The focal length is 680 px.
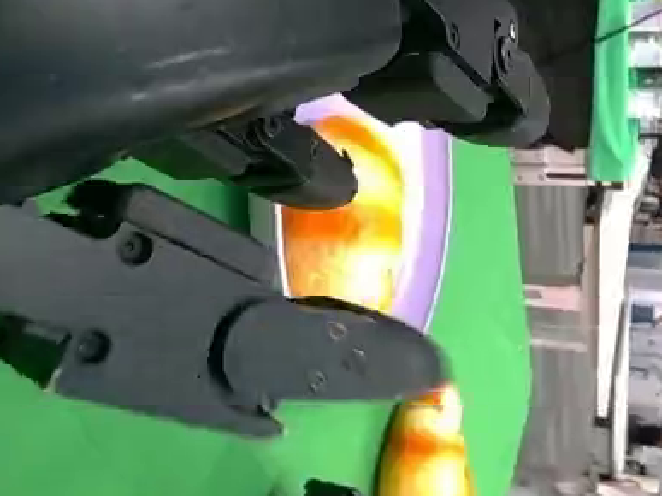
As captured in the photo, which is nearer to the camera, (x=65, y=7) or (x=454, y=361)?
(x=65, y=7)

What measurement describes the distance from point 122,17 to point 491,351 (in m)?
0.626

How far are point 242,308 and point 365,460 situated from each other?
0.308 metres

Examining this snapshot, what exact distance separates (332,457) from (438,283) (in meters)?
0.117

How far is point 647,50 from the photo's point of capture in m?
1.008

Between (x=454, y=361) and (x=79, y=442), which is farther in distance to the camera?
(x=454, y=361)

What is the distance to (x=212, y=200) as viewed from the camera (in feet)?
0.823

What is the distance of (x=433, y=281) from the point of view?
15.61 inches

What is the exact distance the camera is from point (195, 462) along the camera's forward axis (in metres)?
0.253

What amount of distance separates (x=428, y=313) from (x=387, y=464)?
0.096 metres

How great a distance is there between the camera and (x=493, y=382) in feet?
2.176

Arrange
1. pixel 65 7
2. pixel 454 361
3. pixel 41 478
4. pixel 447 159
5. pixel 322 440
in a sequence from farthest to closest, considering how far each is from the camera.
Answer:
pixel 454 361
pixel 447 159
pixel 322 440
pixel 41 478
pixel 65 7

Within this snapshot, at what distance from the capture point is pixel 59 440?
199mm

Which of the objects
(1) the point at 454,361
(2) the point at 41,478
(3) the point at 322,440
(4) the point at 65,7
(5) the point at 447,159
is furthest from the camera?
(1) the point at 454,361

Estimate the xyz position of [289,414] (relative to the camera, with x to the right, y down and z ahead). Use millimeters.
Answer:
(-18, 76, 312)

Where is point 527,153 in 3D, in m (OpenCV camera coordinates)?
(0.343, -0.166, 1.145)

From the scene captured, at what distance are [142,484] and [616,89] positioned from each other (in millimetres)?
1001

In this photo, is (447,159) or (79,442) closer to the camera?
(79,442)

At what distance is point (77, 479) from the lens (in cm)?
20.6

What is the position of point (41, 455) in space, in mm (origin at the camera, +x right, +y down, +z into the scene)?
(-78, 57, 194)

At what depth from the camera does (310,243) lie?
0.840ft

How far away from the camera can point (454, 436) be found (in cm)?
41.1
